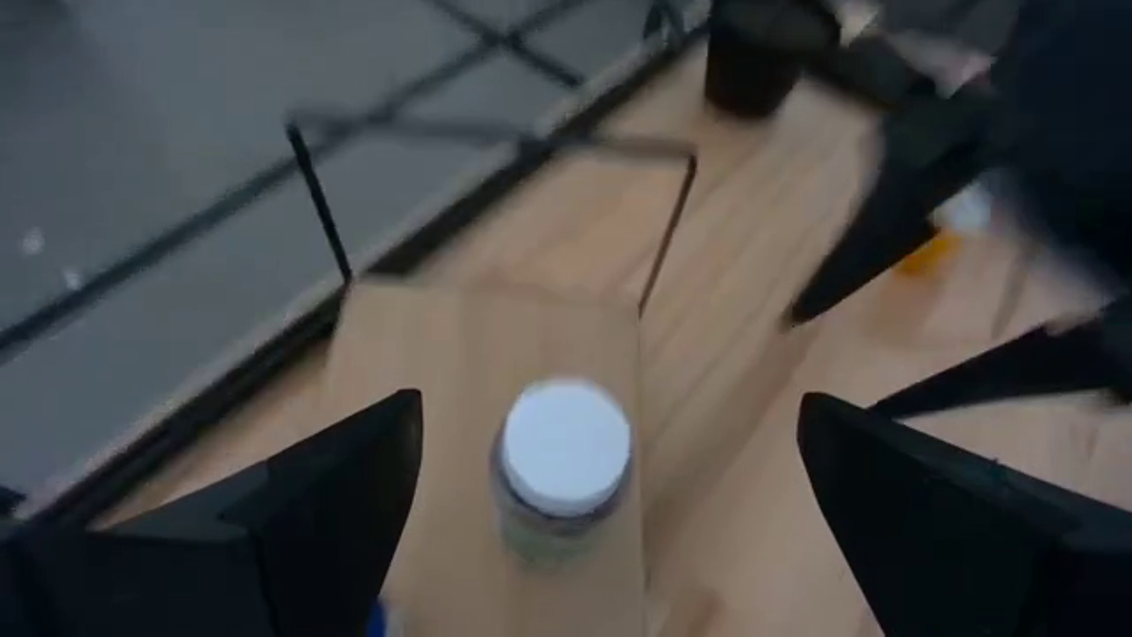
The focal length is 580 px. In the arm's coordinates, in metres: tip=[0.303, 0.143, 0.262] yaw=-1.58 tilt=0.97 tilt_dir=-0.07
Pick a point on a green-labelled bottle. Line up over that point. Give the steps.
Green-labelled bottle: pixel (566, 452)
Spot straight below the gripper: (553, 614)
Gap right in the picture ≈ -0.002 m
Gap up in the picture ≈ 0.040 m
Picture right, in the arm's axes = (cos(yaw), sin(yaw)) = (cos(-1.58), sin(-1.58)) = (-0.009, -1.000)
Picture up, in the arm's axes = (-sin(yaw), cos(yaw)) = (1.000, -0.009)
Move = gap right * picture right + gap up * picture up = -0.002 * (-0.009, -1.000) + 0.040 * (1.000, -0.009) = (0.040, 0.002) m
Target = tip + move = (0.303, 0.143) + (0.040, 0.002) = (0.343, 0.145) m
Distance to move = sqrt(0.040^2 + 0.002^2) = 0.040 m
Lined up before the move (within 0.02 m)? 0.040 >= 0.02, so no
